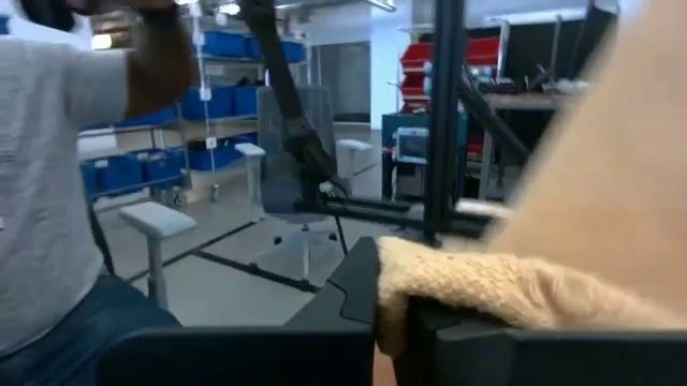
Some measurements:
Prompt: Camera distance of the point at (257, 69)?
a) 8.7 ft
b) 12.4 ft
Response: b) 12.4 ft

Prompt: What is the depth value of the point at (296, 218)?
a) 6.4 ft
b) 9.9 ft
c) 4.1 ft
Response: a) 6.4 ft

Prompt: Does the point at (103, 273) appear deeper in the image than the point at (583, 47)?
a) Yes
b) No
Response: b) No

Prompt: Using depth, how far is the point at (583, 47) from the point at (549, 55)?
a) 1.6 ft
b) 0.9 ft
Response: b) 0.9 ft

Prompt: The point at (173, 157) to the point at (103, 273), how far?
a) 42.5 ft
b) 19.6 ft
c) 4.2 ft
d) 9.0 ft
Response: d) 9.0 ft

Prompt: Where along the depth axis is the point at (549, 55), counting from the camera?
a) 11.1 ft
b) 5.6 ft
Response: a) 11.1 ft

